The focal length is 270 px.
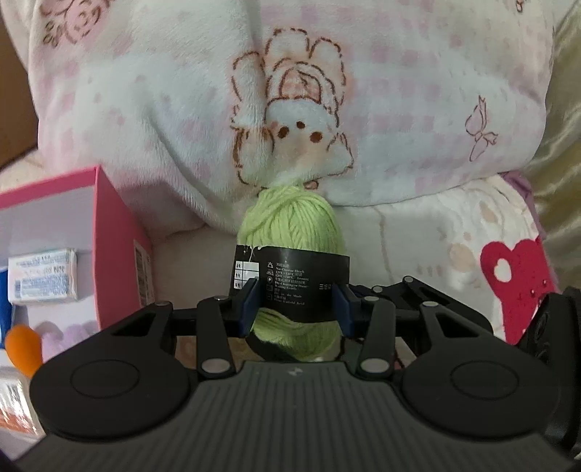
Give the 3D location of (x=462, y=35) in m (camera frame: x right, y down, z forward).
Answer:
(0.156, -0.174, 0.167)

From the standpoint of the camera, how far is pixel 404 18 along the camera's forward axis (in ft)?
0.503

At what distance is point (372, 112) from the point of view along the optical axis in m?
0.194

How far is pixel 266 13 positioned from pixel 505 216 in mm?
385

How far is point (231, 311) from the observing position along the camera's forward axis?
100 millimetres

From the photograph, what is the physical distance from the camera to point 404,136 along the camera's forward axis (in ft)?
0.704

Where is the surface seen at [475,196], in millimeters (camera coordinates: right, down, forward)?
(242, -36, 302)

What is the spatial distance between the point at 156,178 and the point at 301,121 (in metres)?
0.102

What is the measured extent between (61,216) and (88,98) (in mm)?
77

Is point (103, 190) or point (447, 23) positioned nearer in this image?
point (103, 190)

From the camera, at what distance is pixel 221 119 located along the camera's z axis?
15.6 centimetres

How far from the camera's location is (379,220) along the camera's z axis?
0.833ft

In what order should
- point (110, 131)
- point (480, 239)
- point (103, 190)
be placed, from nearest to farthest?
point (103, 190) → point (110, 131) → point (480, 239)

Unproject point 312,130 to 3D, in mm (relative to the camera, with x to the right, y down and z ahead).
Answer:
(13, -65, 179)

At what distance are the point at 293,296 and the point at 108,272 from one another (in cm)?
9.3

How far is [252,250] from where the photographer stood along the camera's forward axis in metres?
0.147

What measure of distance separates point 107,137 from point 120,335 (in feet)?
0.405

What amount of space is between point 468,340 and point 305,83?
0.556ft

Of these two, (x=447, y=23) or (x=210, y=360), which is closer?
(x=210, y=360)

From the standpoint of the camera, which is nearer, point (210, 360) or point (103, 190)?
point (210, 360)

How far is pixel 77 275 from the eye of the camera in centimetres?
17.3

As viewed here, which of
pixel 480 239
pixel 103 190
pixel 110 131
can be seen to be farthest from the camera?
pixel 480 239

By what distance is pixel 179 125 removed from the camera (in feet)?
0.486
